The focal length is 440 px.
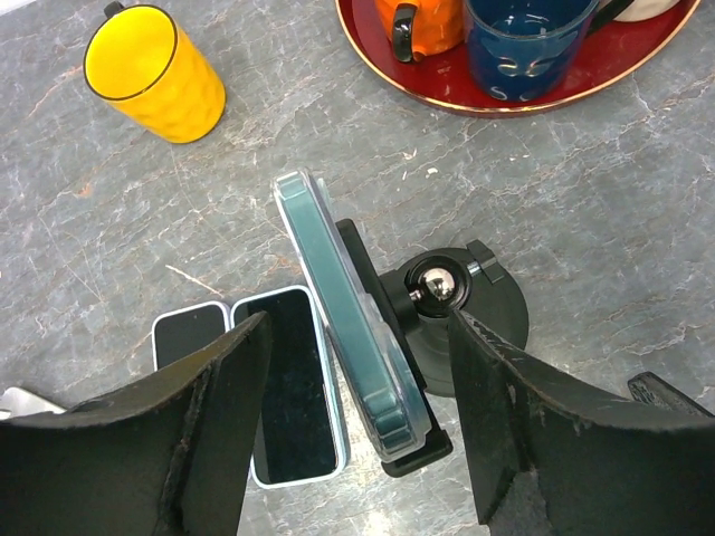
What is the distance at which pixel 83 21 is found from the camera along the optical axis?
0.492m

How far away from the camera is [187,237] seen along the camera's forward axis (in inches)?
15.98

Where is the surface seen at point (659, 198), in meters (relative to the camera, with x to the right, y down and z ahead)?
(0.219, -0.053, 0.321)

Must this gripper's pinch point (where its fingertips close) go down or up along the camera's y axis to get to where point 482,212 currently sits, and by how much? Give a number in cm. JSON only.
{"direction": "up", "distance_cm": 6.4}

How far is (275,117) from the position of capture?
1.341 ft

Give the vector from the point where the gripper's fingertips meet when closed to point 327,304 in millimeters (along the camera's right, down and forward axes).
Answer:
(-6, -11, -56)

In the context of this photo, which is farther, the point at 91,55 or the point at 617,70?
the point at 91,55

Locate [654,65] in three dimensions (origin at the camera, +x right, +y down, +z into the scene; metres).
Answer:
(0.228, -0.160, 0.340)

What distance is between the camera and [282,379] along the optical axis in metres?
0.347

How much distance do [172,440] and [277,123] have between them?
37.4 cm

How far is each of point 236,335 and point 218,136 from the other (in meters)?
0.349

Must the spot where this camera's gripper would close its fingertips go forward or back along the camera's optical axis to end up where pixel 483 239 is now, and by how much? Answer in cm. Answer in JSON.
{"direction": "forward", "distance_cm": 19.4}

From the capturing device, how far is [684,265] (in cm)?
30.9

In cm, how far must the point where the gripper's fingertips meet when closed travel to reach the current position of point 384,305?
1.4

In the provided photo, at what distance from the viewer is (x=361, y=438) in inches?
13.22

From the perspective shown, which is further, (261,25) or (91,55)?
(261,25)

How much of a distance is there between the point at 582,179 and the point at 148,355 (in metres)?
0.395

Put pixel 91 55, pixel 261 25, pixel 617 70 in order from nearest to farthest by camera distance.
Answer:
pixel 617 70 < pixel 91 55 < pixel 261 25

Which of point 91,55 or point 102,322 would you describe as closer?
point 91,55

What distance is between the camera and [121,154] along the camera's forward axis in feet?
1.452

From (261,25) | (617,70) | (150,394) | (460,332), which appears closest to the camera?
(150,394)

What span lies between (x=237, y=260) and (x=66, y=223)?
202mm

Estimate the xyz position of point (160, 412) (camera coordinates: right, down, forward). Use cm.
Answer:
(-3.4, 2.4, 7.2)

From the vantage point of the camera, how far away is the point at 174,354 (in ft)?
1.221

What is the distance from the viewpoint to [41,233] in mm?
447

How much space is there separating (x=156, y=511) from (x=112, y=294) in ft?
1.310

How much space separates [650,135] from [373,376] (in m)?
0.349
